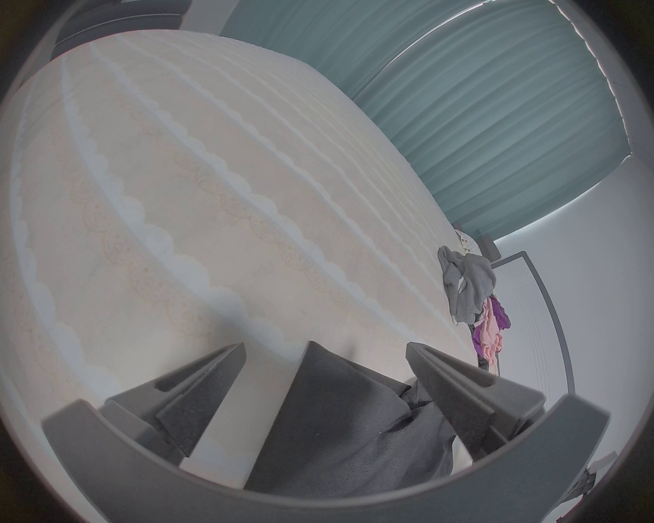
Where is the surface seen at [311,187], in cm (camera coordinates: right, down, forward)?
(-1.7, -8.3, 18.7)

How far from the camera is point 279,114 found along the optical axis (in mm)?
213

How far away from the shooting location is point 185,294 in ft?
0.263

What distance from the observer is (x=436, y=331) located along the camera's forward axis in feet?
0.836

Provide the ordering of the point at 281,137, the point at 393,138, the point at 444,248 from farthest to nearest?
the point at 393,138
the point at 444,248
the point at 281,137

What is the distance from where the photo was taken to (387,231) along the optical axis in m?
0.265

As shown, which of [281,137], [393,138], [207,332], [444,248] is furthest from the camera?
[393,138]

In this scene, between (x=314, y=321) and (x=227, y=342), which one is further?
(x=314, y=321)

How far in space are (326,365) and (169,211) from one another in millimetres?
143

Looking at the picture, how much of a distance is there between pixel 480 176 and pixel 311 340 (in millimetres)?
1679

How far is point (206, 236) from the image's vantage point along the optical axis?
99 mm

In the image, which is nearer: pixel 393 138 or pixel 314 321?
pixel 314 321

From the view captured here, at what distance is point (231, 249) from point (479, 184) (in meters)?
1.720

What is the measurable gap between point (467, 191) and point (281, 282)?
5.520 ft

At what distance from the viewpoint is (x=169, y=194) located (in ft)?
0.292

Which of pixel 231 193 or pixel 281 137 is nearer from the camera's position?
pixel 231 193

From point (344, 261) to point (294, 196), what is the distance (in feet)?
0.262

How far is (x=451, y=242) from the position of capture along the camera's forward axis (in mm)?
708

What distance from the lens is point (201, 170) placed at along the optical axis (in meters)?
0.110

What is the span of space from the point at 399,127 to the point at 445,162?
44.6cm

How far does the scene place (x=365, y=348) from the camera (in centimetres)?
14.6

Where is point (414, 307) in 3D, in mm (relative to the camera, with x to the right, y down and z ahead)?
(124, 65, 230)

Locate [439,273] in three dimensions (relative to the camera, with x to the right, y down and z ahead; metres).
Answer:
(0.268, 0.029, 0.377)
